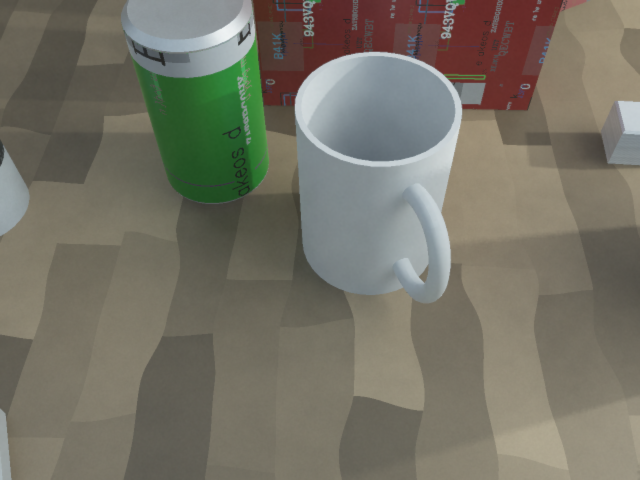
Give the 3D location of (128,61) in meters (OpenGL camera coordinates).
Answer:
(-0.144, 0.134, -0.493)

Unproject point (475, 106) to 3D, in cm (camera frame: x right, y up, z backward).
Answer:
(10.7, 9.2, -45.4)

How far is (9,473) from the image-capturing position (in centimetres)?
31.0

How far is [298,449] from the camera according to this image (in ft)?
1.044

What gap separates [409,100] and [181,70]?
117mm

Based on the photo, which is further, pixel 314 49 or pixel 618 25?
pixel 618 25

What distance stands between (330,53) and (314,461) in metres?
0.251

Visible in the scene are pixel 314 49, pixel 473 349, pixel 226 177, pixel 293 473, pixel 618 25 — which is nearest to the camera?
pixel 293 473

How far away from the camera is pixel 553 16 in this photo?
0.395 meters

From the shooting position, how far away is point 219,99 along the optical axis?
34.1 centimetres

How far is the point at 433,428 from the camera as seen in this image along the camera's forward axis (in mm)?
324

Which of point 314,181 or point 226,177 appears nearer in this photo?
point 314,181

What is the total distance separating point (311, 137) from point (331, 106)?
0.057 m

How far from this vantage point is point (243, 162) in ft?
1.266

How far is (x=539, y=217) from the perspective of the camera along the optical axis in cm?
40.1

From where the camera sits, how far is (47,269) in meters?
0.382

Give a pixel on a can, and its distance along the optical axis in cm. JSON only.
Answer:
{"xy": [201, 93], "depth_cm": 33.4}
